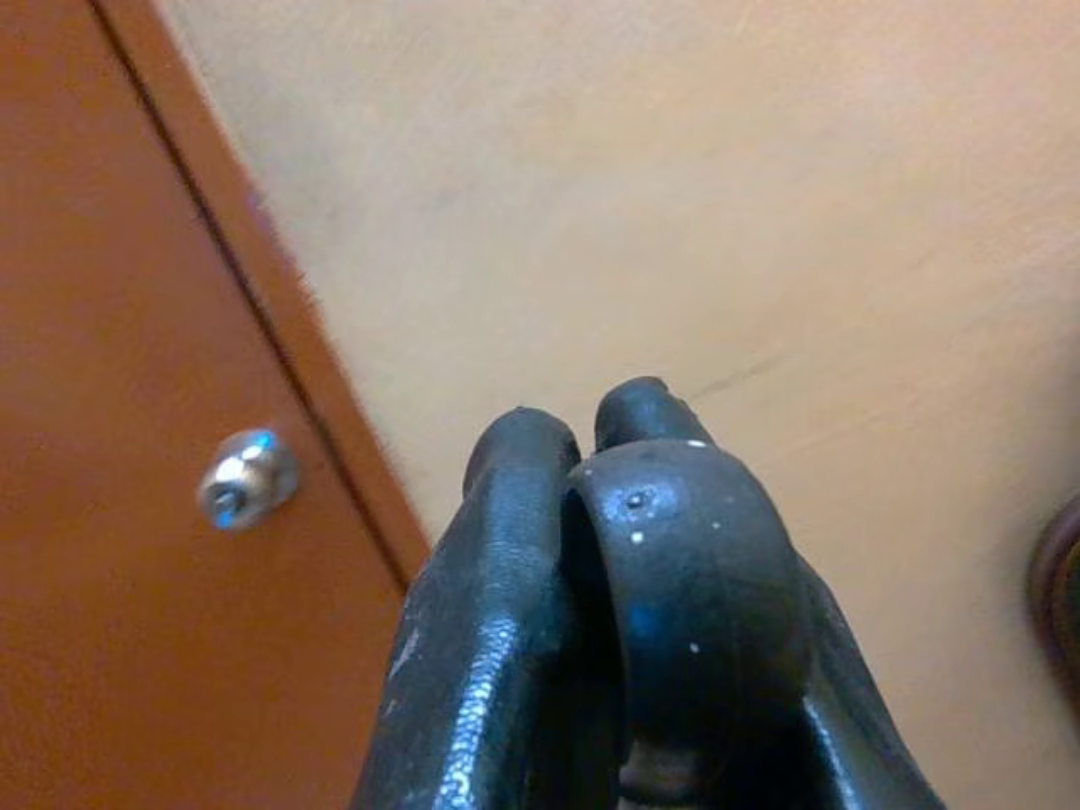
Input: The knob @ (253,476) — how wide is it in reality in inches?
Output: 2.8
